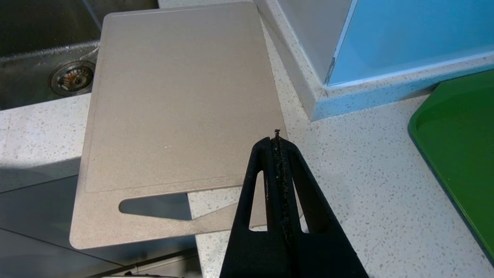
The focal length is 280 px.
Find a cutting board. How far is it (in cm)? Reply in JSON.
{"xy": [177, 99], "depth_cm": 36.4}
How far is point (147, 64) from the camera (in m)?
0.394
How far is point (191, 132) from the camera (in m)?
0.341
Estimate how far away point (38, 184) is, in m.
0.371
